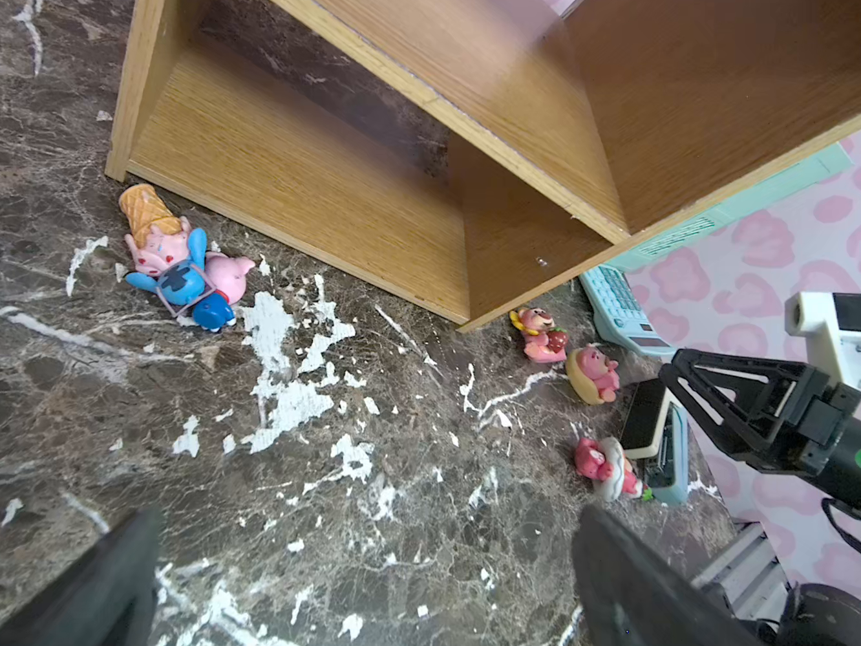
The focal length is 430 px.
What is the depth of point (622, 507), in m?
0.461
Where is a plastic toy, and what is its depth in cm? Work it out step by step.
Location: (592, 372)
Endpoints: (569, 380), (615, 370)
Span in the image = √((615 − 569)² + (380 − 370)²) = 47 px
Real span ≈ 5.1 cm
Depth = focal length × real span / span in the image = 430 × 5.1 / 47 = 46.7 cm
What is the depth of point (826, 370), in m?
0.337
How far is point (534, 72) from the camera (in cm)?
32.1
